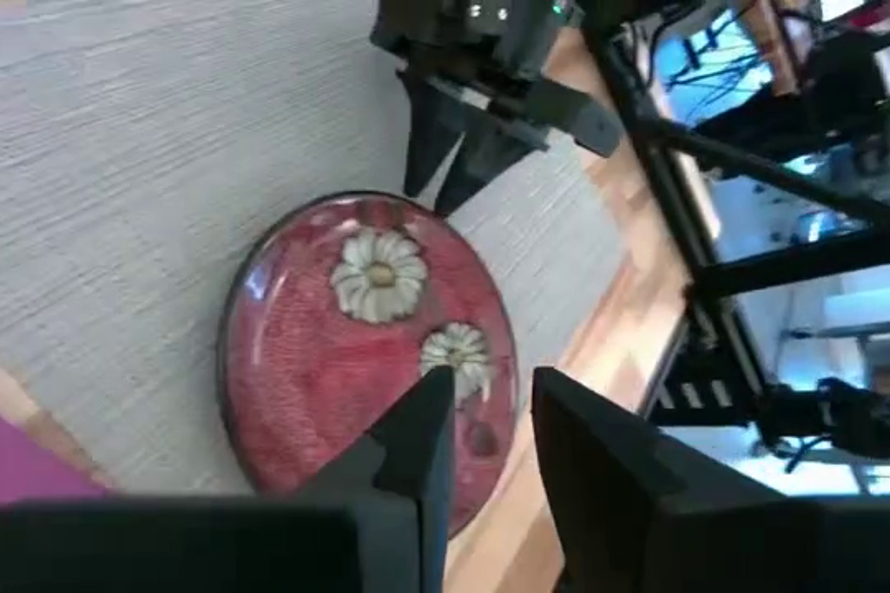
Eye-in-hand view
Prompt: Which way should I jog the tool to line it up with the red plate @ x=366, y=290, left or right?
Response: left

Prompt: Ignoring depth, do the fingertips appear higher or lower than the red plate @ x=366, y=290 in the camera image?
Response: lower

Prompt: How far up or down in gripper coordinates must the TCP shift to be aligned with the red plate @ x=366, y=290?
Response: 5.6 centimeters down

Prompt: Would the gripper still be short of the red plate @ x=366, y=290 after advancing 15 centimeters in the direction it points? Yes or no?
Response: yes

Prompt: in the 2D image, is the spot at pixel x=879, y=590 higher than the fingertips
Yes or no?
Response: no

